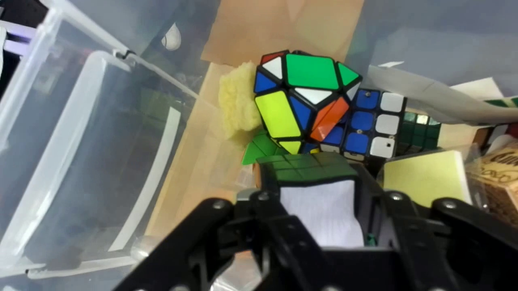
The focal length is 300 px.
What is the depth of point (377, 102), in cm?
24.0
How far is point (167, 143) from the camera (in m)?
0.191
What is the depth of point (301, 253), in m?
0.085
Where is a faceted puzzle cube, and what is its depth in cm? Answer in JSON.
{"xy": [306, 85], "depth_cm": 19.8}
